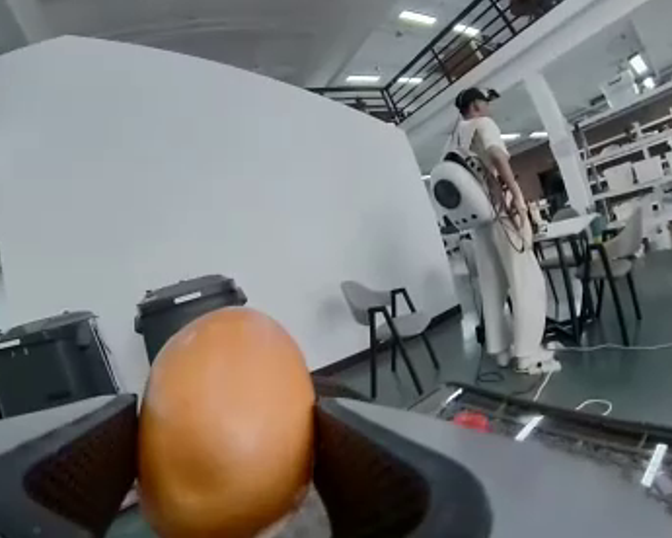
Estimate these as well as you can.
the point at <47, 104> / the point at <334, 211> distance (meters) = 2.52
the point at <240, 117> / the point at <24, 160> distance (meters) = 1.74
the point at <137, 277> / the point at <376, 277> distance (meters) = 1.99
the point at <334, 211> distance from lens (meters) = 2.52
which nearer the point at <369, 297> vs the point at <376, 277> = point at <369, 297>
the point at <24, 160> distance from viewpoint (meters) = 1.21
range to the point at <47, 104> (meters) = 1.28
